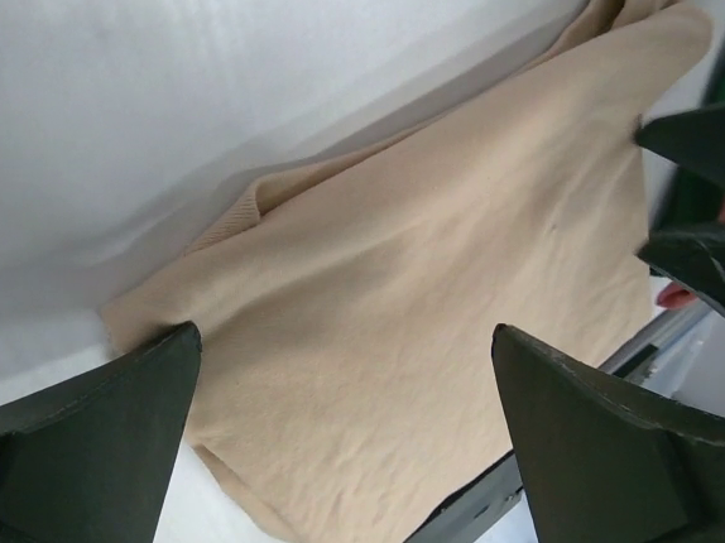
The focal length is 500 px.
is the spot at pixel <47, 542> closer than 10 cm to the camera yes
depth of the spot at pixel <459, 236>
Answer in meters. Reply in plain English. In camera coordinates, the spot at pixel <459, 236> has a depth of 0.206 m.
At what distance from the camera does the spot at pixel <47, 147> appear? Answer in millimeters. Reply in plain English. The camera is separated from the spot at pixel <47, 147> by 112 mm.
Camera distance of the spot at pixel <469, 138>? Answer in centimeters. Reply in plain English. The spot at pixel <469, 138> sits 17.4 cm from the camera.
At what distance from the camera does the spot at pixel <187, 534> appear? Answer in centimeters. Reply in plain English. The spot at pixel <187, 534> has a depth from the camera of 21.8 cm.
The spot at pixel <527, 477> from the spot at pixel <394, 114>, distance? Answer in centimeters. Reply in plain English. Going straight from the spot at pixel <527, 477> to the spot at pixel <394, 114> covers 11.6 cm.
